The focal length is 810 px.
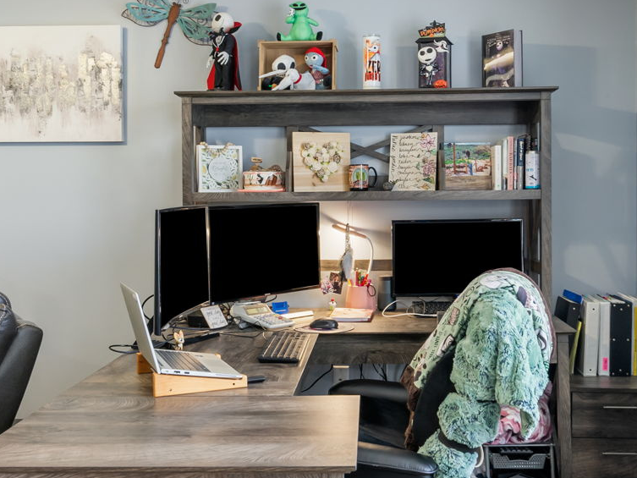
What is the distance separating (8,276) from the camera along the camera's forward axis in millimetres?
3715

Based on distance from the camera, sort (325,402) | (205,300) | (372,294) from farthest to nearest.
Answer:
(372,294) → (205,300) → (325,402)

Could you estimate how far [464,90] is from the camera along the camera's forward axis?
308cm

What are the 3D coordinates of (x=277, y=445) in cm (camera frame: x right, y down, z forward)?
(-8, 41, 164)

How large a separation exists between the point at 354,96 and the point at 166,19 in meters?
0.99

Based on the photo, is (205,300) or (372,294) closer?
(205,300)

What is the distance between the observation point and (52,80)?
3.61 meters

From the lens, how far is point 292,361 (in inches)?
96.3

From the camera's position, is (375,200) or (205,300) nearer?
(205,300)

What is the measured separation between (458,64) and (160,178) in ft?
4.63

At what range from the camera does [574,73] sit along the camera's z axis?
3424mm

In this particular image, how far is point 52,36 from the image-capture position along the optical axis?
3606mm

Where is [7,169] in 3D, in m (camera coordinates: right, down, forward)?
(-1.40, -0.32, 3.68)

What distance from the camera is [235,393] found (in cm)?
206

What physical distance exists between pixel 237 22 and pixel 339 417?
2.10 metres

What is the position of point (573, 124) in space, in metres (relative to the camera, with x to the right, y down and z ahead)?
(1.10, -0.50, 3.44)

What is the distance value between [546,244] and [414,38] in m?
1.08

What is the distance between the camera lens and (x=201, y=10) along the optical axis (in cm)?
350

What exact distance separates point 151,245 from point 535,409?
220 cm

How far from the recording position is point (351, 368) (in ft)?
12.2

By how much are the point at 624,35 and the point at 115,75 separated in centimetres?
222

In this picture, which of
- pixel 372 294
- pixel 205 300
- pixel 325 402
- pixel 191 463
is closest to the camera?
pixel 191 463

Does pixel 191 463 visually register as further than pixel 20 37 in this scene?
No
